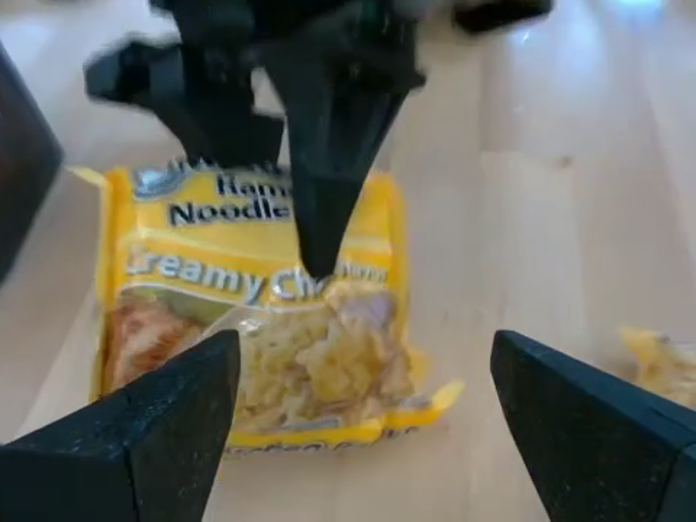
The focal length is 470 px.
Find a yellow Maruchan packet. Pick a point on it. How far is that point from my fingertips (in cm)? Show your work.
Where the fingertips would meet: pixel (363, 347), depth ≈ 11.0 cm
Yellow Maruchan packet: pixel (202, 274), depth ≈ 14.1 cm
Ahead = object depth - fingertip depth = 14.1 - 11.0 = 3.1 cm
Right of the fingertips ≈ -4.5 cm
Down from the fingertips ≈ -1.6 cm
Distance = √(ahead² + right² + down²) = √(3.1² + (-4.5)² + (-1.6)²) = 5.7 cm
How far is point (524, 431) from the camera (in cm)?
9.2
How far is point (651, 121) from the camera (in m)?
0.26
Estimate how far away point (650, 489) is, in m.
0.06
